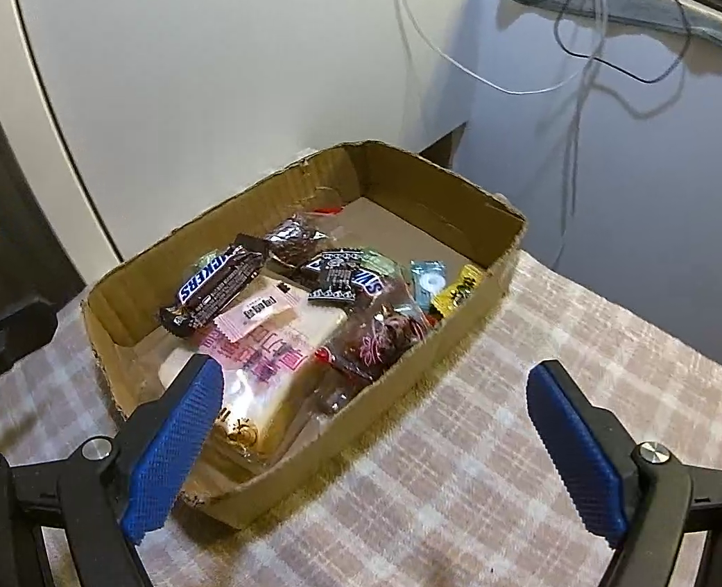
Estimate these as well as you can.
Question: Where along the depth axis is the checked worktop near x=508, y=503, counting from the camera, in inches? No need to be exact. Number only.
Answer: 8

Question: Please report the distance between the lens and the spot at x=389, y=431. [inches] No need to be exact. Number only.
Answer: 10

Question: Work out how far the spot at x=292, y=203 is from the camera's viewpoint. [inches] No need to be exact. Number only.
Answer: 13

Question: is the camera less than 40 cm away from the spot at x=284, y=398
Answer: yes

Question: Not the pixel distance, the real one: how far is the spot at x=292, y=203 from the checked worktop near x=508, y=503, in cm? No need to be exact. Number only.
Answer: 26

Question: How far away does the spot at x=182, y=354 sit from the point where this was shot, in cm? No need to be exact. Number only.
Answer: 23

